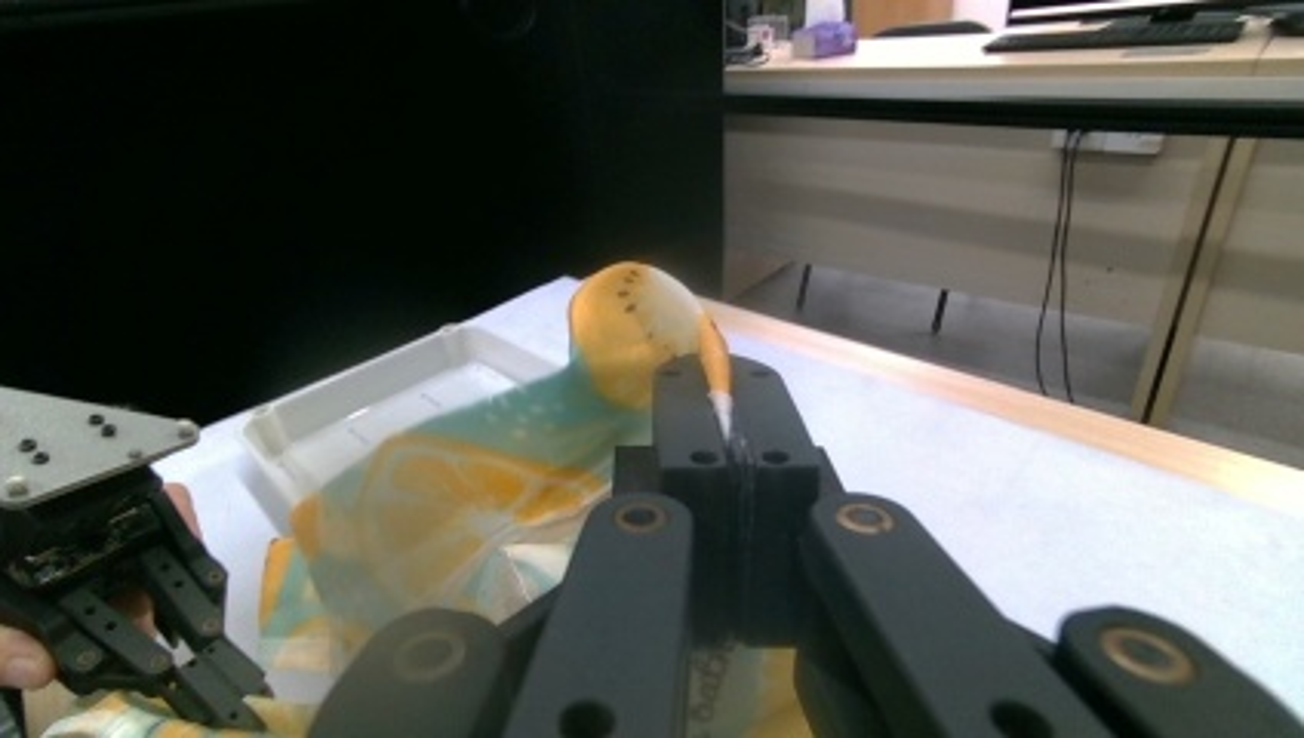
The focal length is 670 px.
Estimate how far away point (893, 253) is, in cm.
158.4
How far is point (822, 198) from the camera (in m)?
1.63
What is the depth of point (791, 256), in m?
1.77
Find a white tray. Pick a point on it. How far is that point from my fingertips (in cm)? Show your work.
Where the fingertips would meet: pixel (703, 407), depth: about 11.2 cm
White tray: pixel (315, 432), depth: about 52.7 cm
Forward = object depth - fingertip depth = 52.7 - 11.2 = 41.5 cm
Right of the fingertips: about -27.4 cm
Down from the fingertips: about 4.4 cm
Total distance = sqrt(forward^2 + right^2 + down^2) = sqrt(41.5^2 + (-27.4)^2 + 4.4^2) = 49.9 cm
